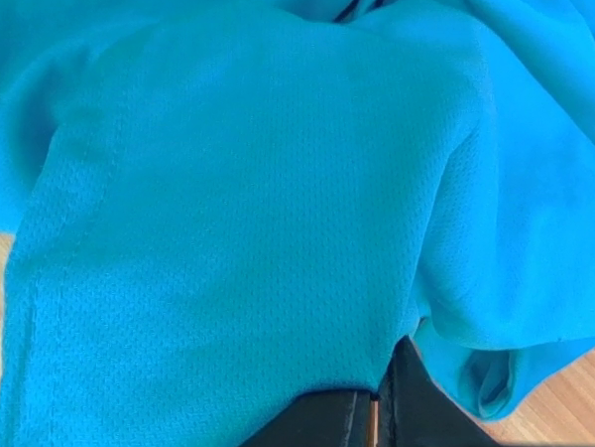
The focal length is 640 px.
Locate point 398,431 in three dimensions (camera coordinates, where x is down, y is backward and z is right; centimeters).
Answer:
(2.8, -8.3, 1.4)

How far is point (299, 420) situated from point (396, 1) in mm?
199

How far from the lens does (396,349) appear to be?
0.12 meters

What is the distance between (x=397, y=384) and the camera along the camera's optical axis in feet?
0.34

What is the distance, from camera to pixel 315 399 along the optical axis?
98 millimetres

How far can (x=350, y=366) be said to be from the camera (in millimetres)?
113

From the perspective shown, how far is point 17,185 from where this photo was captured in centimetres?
23.4

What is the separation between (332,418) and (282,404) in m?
0.03

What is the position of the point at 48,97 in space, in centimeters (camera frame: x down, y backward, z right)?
(-4.2, -23.2, -8.4)

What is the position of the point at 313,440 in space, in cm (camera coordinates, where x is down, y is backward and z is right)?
(2.8, -8.2, 0.2)

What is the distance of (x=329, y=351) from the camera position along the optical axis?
12.3 centimetres

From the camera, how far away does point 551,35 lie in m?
0.26

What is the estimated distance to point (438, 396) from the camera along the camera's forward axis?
0.319 ft

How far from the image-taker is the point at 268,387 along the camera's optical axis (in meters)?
0.12
